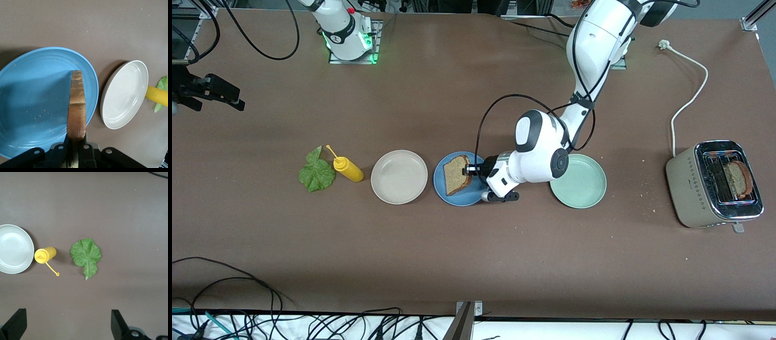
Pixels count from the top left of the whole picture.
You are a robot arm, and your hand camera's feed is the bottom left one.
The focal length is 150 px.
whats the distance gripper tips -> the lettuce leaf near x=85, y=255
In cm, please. Looks like 42.4 cm.
